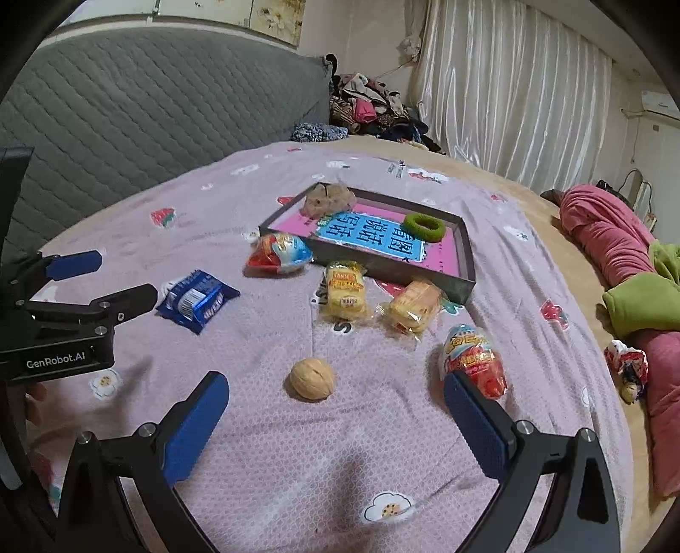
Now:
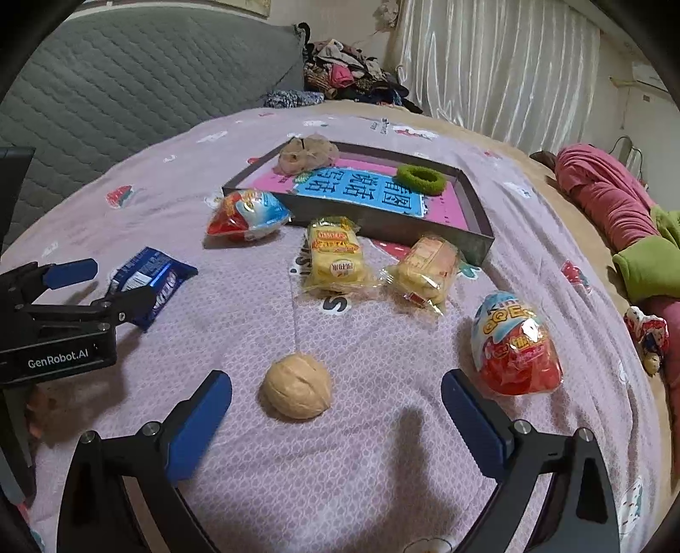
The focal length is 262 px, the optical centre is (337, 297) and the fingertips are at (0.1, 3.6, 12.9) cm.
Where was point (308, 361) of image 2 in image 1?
[321, 361]
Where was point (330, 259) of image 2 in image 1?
[341, 294]
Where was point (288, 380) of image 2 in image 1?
[307, 371]
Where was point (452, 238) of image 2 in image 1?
[440, 281]
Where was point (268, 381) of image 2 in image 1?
[294, 371]
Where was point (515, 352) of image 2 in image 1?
[464, 366]
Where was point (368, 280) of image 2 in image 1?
[367, 312]
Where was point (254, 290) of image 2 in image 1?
[283, 312]
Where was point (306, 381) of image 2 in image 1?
[319, 373]
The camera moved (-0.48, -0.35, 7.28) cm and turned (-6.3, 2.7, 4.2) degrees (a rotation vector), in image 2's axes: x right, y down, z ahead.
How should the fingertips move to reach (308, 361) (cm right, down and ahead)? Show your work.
Match in image 1: (321, 361)
Lens distortion: small
Corrected for the turn = (321, 361) rotated by (6.3, -2.7, -4.2) degrees = (313, 333)
Parallax in y = 333 - 361 = -28 px
Pixels from centre = 333 - 297 = 36 px
Depth = (focal length · move down - pixels from centre · move ahead) / parallax = (262 · (-0.35) - 36 · 7.28) / (-28) = (-91.7 - 262.08) / (-28) = -353.78 / (-28) = 12.6 cm
Right of the camera = (x - centre x) · depth / focal length = (308 - 337) · 12.6 / 262 = -1.4 cm
Down from the camera = (y - centre y) · depth / focal length = (361 - 297) · 12.6 / 262 = 3.1 cm
Offset = (right, down, depth) - fingertips = (-1.4, 3.1, 12.6) - (0.1, 3.6, 12.9) = (-1.5, -0.5, -0.3) cm
Between the fingers? yes
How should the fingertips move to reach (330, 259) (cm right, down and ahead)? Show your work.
Match in image 1: (341, 294)
Lens distortion: small
Corrected for the turn = (341, 294) rotated by (6.3, -2.7, -4.2) degrees = (327, 265)
Parallax in y = 265 - 259 = 6 px, too small to triangulate
Estimated depth ≈ 18.1 cm
Right of the camera = (x - centre x) · depth / focal length = (330 - 337) · 18.1 / 262 = -0.5 cm
Down from the camera = (y - centre y) · depth / focal length = (259 - 297) · 18.1 / 262 = -2.6 cm
Offset = (right, down, depth) - fingertips = (-0.5, -2.6, 18.1) - (0.1, 3.6, 12.9) = (-0.6, -6.2, 5.2) cm
Between the fingers? no
